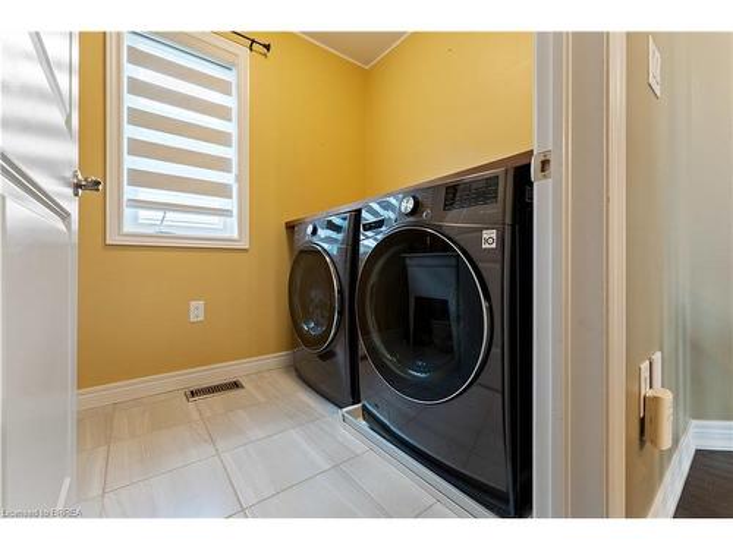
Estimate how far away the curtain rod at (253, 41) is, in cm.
184.1
